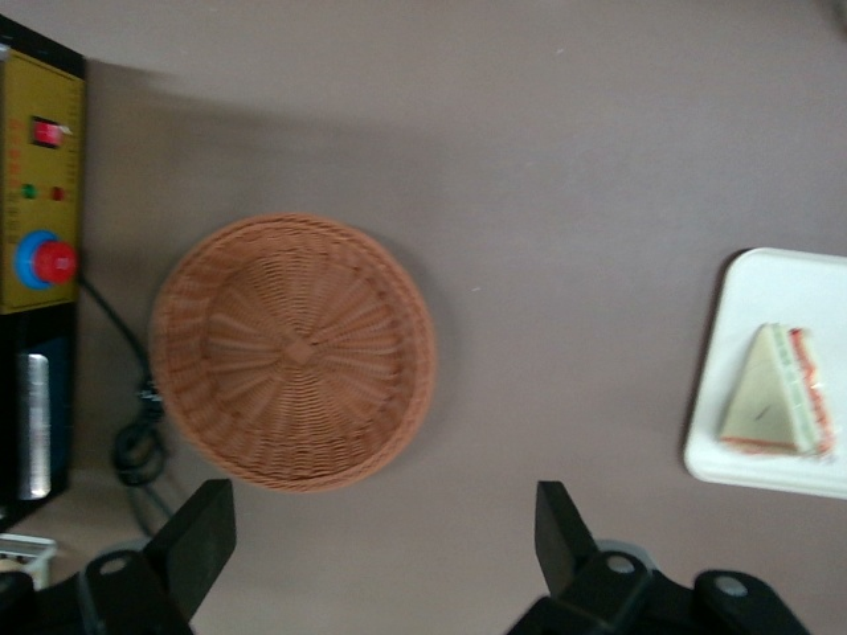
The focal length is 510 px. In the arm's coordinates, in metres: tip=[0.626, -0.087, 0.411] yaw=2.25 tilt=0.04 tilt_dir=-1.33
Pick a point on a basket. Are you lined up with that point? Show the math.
Basket: at (291, 352)
Where the gripper would land: (426, 324)
Error right in the picture: about -0.150 m
Error up in the picture: about -0.036 m
Picture right, in the arm's axes = (cos(yaw), sin(yaw)) = (cos(2.25), sin(2.25)) = (-0.628, 0.778)
Picture up, in the arm's axes = (-sin(yaw), cos(yaw)) = (-0.778, -0.628)
Move = error right * picture right + error up * picture up = -0.150 * (-0.628, 0.778) + (-0.036) * (-0.778, -0.628) = (0.122, -0.094) m
New position = tip + move = (0.626, -0.087) + (0.122, -0.094) = (0.748, -0.181) m
Length of the move = sqrt(0.122^2 + (-0.094)^2) = 0.154 m
Lined up (within 0.02 m)? 0.154 >= 0.02, so no
